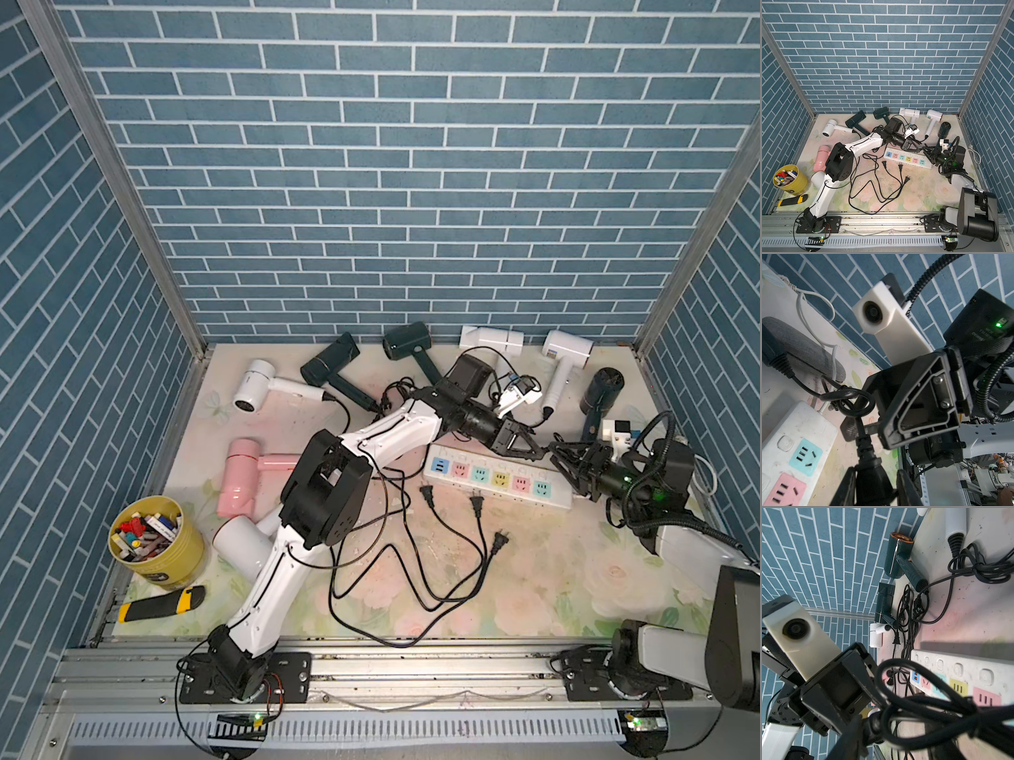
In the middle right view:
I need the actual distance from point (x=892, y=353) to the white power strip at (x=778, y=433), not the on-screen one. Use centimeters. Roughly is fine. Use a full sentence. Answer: The distance separating point (x=892, y=353) and the white power strip at (x=778, y=433) is roughly 15cm.
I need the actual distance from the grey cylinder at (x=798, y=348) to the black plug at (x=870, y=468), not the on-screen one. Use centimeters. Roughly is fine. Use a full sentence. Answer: The distance separating the grey cylinder at (x=798, y=348) and the black plug at (x=870, y=468) is roughly 21cm.
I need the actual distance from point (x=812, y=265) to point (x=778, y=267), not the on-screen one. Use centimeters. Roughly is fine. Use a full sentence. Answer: The distance separating point (x=812, y=265) and point (x=778, y=267) is roughly 8cm.
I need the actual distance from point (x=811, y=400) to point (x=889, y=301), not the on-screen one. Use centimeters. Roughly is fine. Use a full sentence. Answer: The distance separating point (x=811, y=400) and point (x=889, y=301) is roughly 20cm.
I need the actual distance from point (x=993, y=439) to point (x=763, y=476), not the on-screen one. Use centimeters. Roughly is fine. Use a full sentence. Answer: The distance separating point (x=993, y=439) and point (x=763, y=476) is roughly 40cm.
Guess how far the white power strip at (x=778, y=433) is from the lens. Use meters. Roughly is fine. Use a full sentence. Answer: From where the picture was taken, the white power strip at (x=778, y=433) is about 0.15m away.
